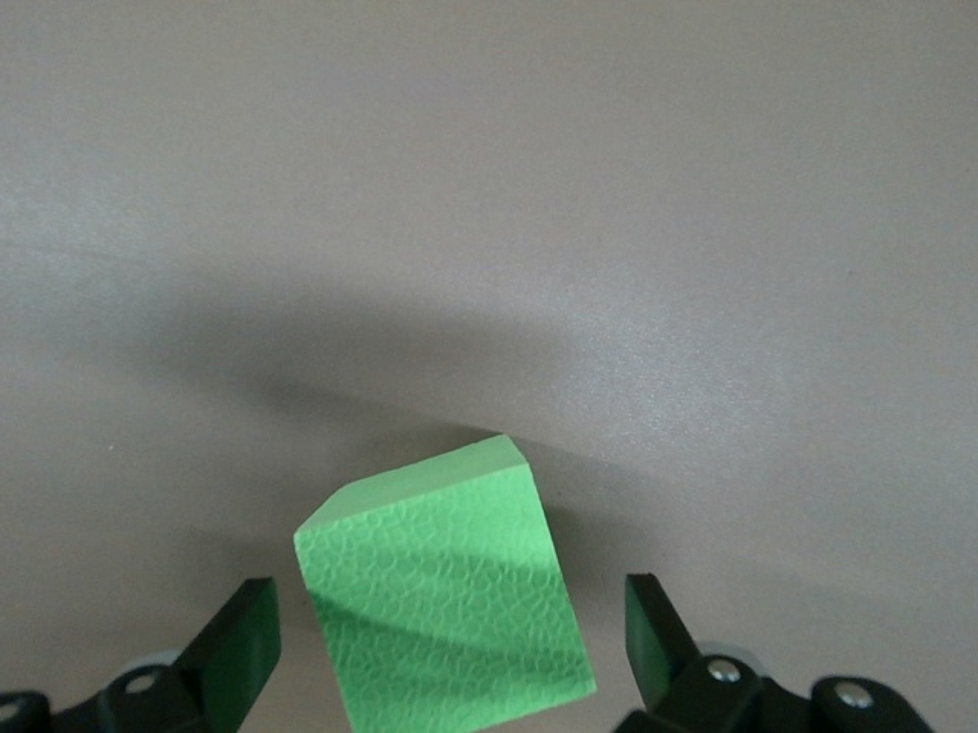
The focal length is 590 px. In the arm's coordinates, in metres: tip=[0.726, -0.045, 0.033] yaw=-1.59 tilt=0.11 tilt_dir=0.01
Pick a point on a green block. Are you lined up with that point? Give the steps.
Green block: at (443, 603)
Going straight down, the gripper lands at: (453, 584)
Gap right in the picture ≈ -0.001 m
Gap up in the picture ≈ 0.005 m (as if seen from straight overhead; perspective puts the point's pixel below the landing spot)
Picture right, in the arm's axes = (cos(yaw), sin(yaw)) = (cos(-1.59), sin(-1.59)) = (-0.019, -1.000)
Picture up, in the arm's axes = (-sin(yaw), cos(yaw)) = (1.000, -0.019)
Move = gap right × picture right + gap up × picture up = -0.001 × (-0.019, -1.000) + 0.005 × (1.000, -0.019) = (0.005, 0.001) m
New position = tip + move = (0.726, -0.045) + (0.005, 0.001) = (0.731, -0.044) m
Length of the move = √(0.005² + 0.001²) = 0.005 m
Lined up (within 0.02 m)? 0.005 < 0.02, so yes
